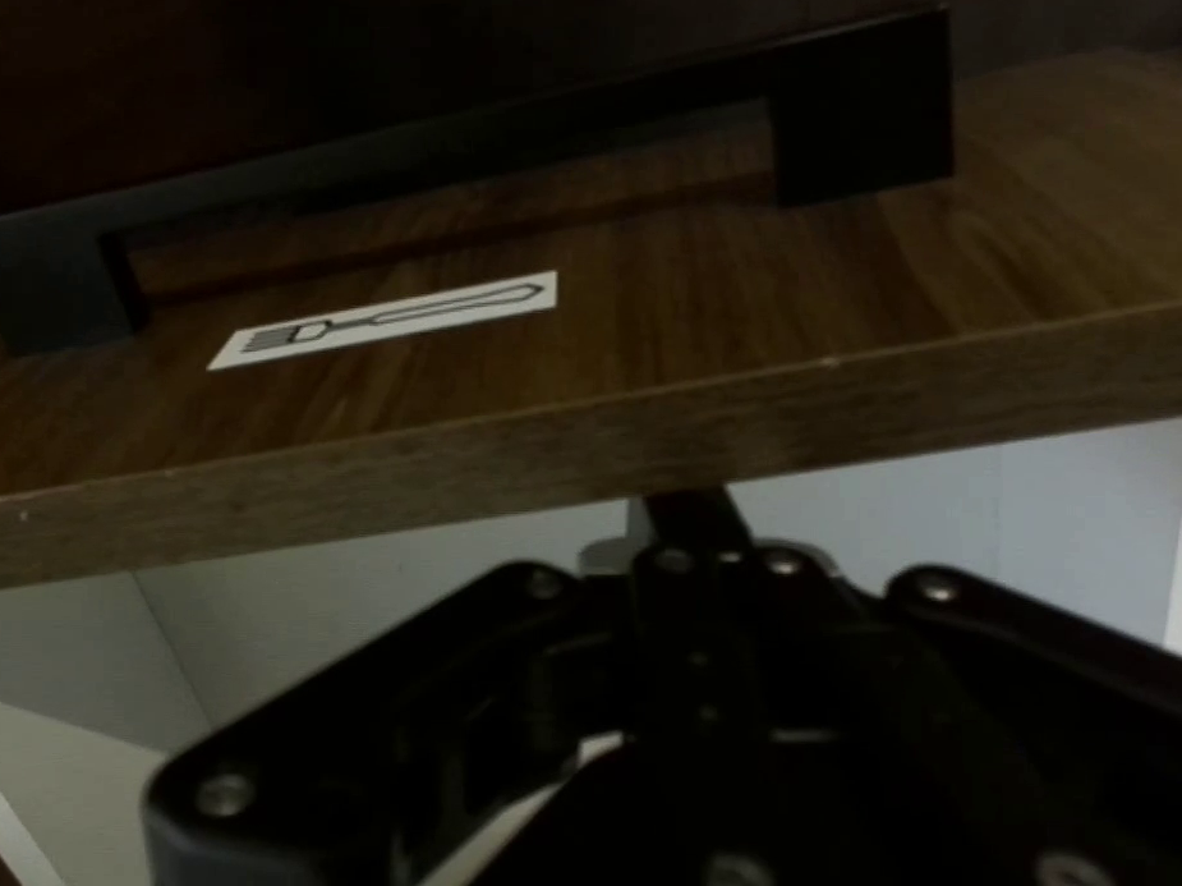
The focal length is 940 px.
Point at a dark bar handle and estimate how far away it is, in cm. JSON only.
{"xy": [467, 139], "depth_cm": 19.8}
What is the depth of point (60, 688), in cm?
25.9
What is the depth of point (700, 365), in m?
0.145
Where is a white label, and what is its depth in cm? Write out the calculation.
Pixel: (385, 318)
Edges: (216, 354), (557, 288)
Apparent span = √((557 - 216)² + (354 - 288)²) = 347 px
Actual span ≈ 7.3 cm
Distance from the camera = focal length · actual span / apparent span = 940 · 7.3 / 347 = 19.8 cm
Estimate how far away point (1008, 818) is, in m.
0.074
